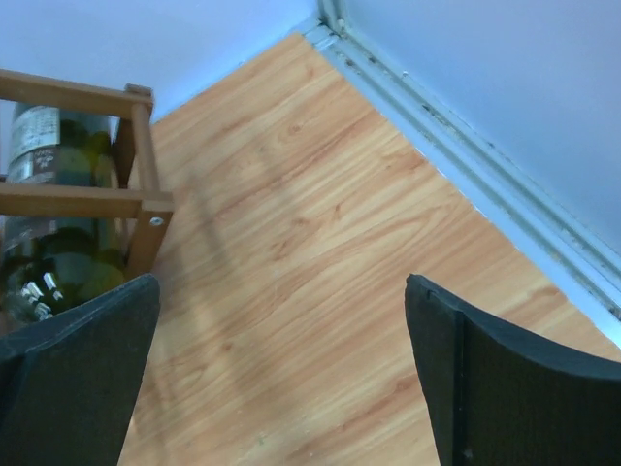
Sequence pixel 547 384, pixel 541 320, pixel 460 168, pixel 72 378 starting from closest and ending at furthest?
pixel 547 384 → pixel 72 378 → pixel 541 320 → pixel 460 168

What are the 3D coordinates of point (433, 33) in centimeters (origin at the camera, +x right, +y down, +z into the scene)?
(12.6, -20.6, 43.0)

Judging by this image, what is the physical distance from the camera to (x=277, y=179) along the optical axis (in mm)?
455

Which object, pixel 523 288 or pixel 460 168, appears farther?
pixel 460 168

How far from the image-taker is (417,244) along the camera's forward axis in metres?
0.379

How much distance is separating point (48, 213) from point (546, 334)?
35.4cm

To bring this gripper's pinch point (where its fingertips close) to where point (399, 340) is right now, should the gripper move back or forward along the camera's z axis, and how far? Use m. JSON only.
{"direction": "forward", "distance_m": 0.198}

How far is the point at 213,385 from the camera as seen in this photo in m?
0.370

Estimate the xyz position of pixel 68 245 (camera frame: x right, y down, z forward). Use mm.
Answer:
(-150, 8, 252)

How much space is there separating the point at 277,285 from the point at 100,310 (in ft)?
0.969

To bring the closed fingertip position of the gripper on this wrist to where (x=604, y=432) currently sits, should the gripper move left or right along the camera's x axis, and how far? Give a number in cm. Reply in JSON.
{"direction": "right", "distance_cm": 4.9}

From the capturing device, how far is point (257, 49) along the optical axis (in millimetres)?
588

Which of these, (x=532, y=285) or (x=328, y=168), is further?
(x=328, y=168)

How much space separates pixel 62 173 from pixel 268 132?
0.254 meters

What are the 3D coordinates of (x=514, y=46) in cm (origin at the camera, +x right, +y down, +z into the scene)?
(16.6, -15.2, 34.2)

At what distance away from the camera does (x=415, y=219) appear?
39.1 cm

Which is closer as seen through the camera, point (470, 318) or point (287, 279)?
point (470, 318)

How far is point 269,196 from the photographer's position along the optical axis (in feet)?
1.468

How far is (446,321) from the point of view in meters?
0.109

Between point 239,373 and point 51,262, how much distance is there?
0.187 meters

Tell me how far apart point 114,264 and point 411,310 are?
206 millimetres

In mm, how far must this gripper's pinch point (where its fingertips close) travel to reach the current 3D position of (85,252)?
169

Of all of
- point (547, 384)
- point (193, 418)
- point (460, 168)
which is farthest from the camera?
point (460, 168)

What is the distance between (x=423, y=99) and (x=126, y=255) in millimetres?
371

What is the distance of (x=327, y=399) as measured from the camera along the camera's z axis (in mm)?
340

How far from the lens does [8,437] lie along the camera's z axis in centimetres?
7.0

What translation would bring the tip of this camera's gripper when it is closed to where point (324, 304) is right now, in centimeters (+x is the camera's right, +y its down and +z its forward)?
(2.3, 4.6, 22.8)
